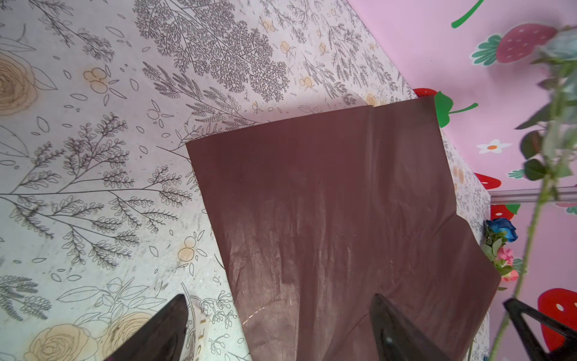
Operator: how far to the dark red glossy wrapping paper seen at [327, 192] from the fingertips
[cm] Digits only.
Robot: 18.8
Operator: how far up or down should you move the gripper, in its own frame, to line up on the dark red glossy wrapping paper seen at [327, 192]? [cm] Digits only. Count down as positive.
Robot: 3.5
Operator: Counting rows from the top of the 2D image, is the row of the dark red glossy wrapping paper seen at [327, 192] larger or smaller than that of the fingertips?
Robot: smaller
